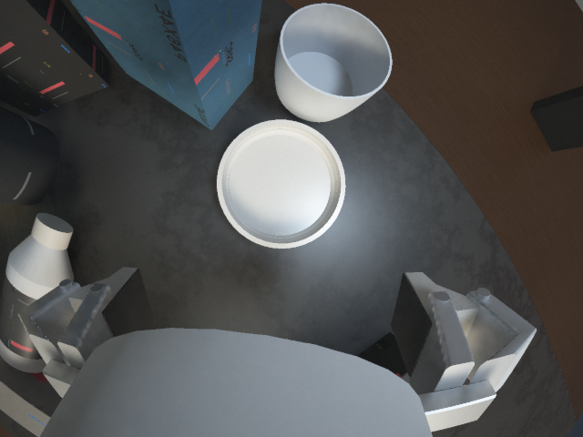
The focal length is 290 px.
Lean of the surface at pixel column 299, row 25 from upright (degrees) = 2
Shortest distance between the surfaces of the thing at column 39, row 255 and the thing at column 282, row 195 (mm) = 108
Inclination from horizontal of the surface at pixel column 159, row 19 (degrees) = 90
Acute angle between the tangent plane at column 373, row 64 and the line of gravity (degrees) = 2
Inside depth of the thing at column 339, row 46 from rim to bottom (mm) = 56
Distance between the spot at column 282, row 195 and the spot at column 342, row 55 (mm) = 120
